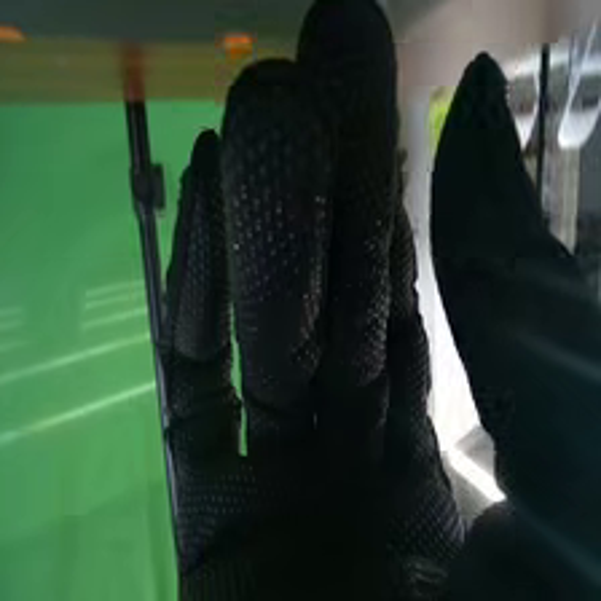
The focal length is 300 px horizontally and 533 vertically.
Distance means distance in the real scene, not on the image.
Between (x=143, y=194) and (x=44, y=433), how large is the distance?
3.369ft

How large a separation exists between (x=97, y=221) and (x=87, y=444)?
457 millimetres

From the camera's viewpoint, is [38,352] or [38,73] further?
[38,352]

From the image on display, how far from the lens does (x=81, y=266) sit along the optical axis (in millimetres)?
1022

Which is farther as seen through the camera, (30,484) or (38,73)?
(30,484)

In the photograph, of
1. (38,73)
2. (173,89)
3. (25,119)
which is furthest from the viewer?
(25,119)

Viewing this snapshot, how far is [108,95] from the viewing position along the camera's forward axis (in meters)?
0.303

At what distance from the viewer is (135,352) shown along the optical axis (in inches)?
44.32

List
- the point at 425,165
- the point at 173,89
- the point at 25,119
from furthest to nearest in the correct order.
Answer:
1. the point at 425,165
2. the point at 25,119
3. the point at 173,89

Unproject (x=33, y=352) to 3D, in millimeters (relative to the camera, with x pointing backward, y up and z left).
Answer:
(-989, -100, 888)

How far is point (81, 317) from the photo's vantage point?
1038mm

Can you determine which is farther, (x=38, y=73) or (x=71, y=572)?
(x=71, y=572)

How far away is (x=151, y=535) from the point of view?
122.8 cm

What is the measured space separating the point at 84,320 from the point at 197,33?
42.17 inches

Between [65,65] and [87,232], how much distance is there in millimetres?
946

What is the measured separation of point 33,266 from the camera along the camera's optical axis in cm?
96.6

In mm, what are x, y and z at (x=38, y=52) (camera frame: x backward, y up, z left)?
(-219, 101, 192)

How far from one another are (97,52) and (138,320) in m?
1.007

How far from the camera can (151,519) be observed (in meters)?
1.223

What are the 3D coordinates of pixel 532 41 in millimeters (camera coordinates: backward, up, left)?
(-363, 175, -276)

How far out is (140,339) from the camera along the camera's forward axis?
112.7cm

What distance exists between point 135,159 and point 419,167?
106.33 inches

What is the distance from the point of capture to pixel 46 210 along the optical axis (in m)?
0.966
